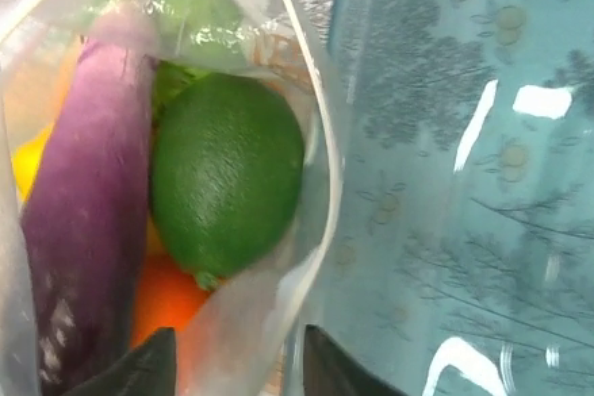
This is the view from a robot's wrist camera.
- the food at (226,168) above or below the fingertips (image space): above
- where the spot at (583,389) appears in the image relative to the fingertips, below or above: below
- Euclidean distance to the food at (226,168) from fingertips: 0.07 metres
